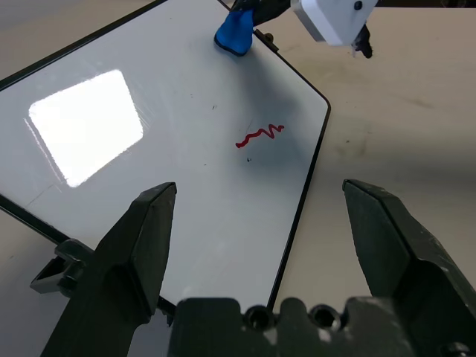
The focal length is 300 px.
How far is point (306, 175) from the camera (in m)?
0.265
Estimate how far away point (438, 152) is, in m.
0.280
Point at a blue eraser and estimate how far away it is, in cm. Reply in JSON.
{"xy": [233, 36], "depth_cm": 28.5}
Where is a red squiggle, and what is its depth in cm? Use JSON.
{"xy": [271, 126], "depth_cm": 27.0}
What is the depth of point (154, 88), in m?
0.216
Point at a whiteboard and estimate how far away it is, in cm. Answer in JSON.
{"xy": [147, 107], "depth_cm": 20.5}
